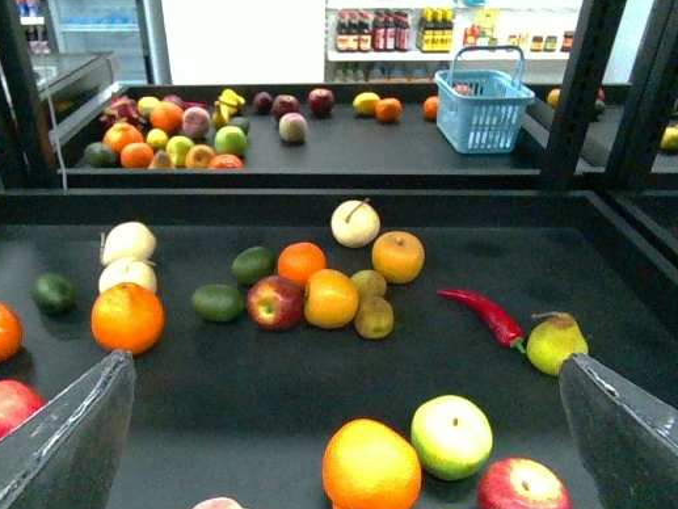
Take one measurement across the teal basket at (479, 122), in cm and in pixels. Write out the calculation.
Real size: about 24.8 cm
Opposite edges: (440, 101), (534, 98)
Size in pixels = sqrt((534 - 440)^2 + (101 - 98)^2) = 94 px
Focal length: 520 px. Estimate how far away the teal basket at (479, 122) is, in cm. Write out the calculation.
Distance = focal length * real size / size in pixels = 520 * 24.8 / 94 = 137.2 cm
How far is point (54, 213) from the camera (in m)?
1.007
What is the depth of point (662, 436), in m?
0.075
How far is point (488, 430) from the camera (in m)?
0.541
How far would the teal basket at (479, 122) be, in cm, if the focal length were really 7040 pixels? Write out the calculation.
Distance = focal length * real size / size in pixels = 7040 * 24.8 / 94 = 1857.4 cm
